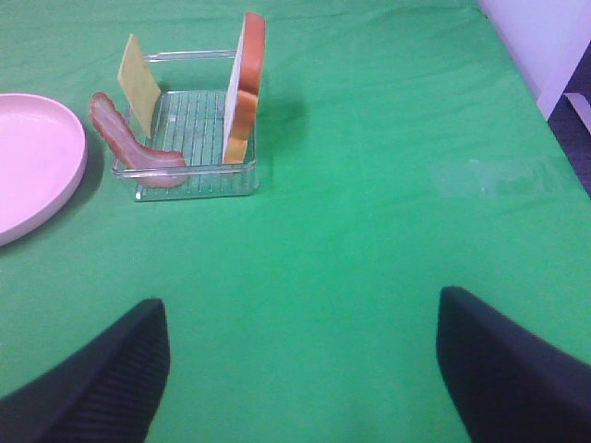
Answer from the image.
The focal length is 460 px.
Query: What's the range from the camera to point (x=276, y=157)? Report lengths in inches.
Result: 19.4 inches.
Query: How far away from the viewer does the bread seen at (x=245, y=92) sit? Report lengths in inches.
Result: 16.0 inches.
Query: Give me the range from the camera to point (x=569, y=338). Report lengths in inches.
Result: 14.3 inches.
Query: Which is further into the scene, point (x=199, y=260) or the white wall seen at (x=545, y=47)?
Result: The white wall seen at (x=545, y=47).
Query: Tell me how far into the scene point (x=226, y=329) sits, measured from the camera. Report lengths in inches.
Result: 14.6 inches.
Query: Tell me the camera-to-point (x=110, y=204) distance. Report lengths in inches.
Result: 17.9 inches.
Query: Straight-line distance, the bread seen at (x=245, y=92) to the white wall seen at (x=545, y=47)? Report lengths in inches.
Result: 16.2 inches.
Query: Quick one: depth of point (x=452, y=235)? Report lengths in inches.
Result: 16.8 inches.
